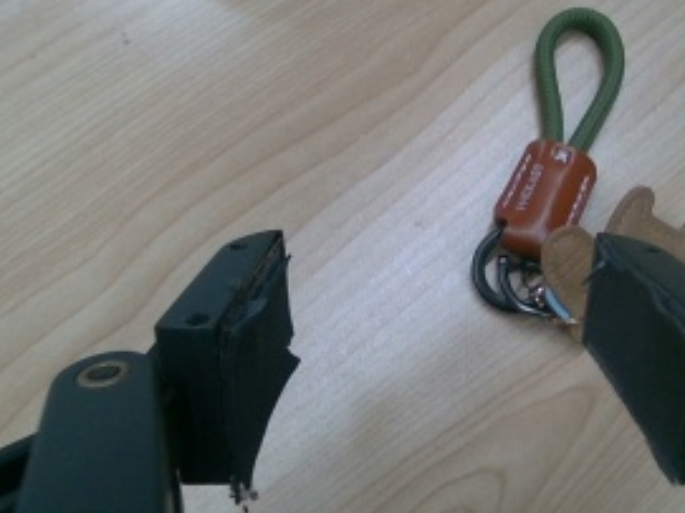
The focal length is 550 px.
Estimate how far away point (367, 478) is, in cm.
16.0
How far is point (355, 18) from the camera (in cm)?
21.5
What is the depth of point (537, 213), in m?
0.17
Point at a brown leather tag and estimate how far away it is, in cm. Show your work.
Location: (552, 185)
Endpoints: (508, 182), (578, 217)
Size in the image = √((578 − 508)² + (217 − 182)²) = 78 px
Actual size ≈ 2.5 cm
Depth = focal length × actual size / size in the image = 550 × 2.5 / 78 = 17.6 cm
